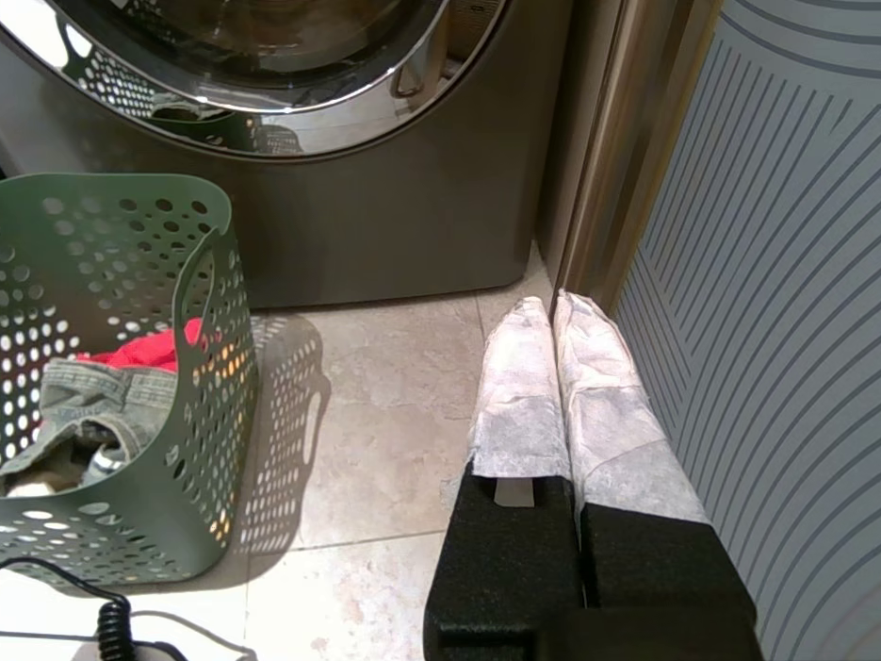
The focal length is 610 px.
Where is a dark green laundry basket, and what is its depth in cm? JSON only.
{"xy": [85, 261], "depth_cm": 73.2}
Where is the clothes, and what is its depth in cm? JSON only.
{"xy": [98, 403], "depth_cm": 63.7}
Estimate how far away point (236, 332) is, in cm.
69.4
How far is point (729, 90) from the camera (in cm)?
33.7
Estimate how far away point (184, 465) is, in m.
0.56
